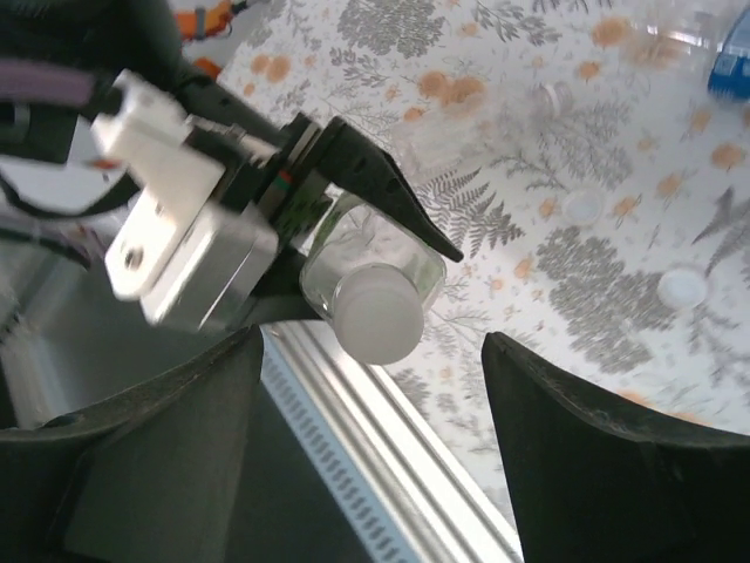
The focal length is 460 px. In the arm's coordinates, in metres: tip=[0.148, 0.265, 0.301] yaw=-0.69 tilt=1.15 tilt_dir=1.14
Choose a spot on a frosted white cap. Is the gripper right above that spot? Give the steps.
Frosted white cap: at (379, 316)
Spot straight below the gripper: (392, 342)
Gap right in the image ≈ -0.003 m
Gap up in the image ≈ 0.008 m
Image right, in the arm's axes = (cos(yaw), sin(yaw)) = (cos(-0.69), sin(-0.69)) = (0.771, -0.637)
Image up, in the arm's axes = (-sin(yaw), cos(yaw)) = (0.637, 0.771)
Move = gap right · image right + gap up · image up = -0.003 · (0.771, -0.637) + 0.008 · (0.637, 0.771) = (0.003, 0.008) m
Goal = tip + move = (0.148, 0.265) + (0.003, 0.008) = (0.151, 0.273) m
Distance to move = √(0.003² + 0.008²) = 0.009 m
Lined up (within 0.02 m)? 0.009 < 0.02, so yes
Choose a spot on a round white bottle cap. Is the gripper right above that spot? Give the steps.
Round white bottle cap: at (683, 286)
Spot straight below the gripper: (392, 342)
Gap right in the image ≈ 0.108 m
Gap up in the image ≈ 0.058 m
Image right, in the arm's axes = (cos(yaw), sin(yaw)) = (cos(-0.69), sin(-0.69)) = (0.771, -0.637)
Image up, in the arm's axes = (-sin(yaw), cos(yaw)) = (0.637, 0.771)
Move = gap right · image right + gap up · image up = 0.108 · (0.771, -0.637) + 0.058 · (0.637, 0.771) = (0.120, -0.024) m
Goal = tip + move = (0.148, 0.265) + (0.120, -0.024) = (0.268, 0.241) m
Distance to move = √(0.120² + (-0.024)²) = 0.122 m
Lined up (within 0.02 m)? 0.122 ≥ 0.02, so no
